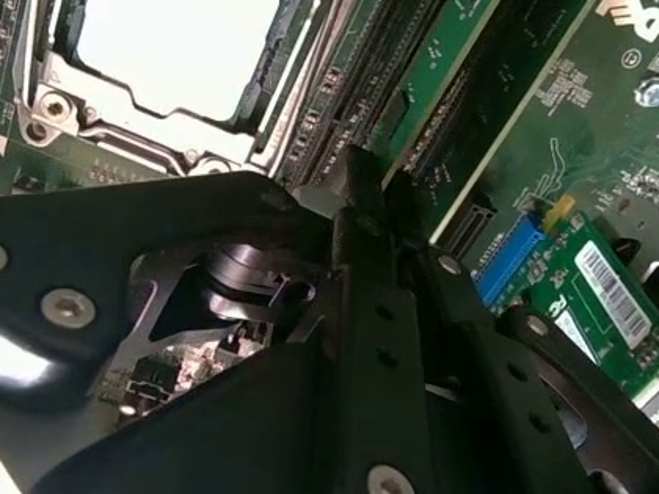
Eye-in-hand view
**Question:** Between the spot at (634,265) and the spot at (513,146), which is further from where the shot was taken?
**Answer:** The spot at (513,146).

**Question:** From the camera, how far is the spot at (606,422)?
**Answer:** About 10.5 centimeters.

**Question:** The spot at (107,101): less than 9 centimeters from camera? Reply YES or NO.
**Answer:** NO.

**Question:** What distance separates the spot at (444,322) from the camera?
**Answer:** About 11.1 centimeters.

**Question:** From where this photo was taken, how far away is the spot at (540,342)?
**Answer:** About 11.8 centimeters.

**Question:** I want to know how far the spot at (107,101) is from the spot at (513,146).
**Answer:** About 11.2 centimeters.

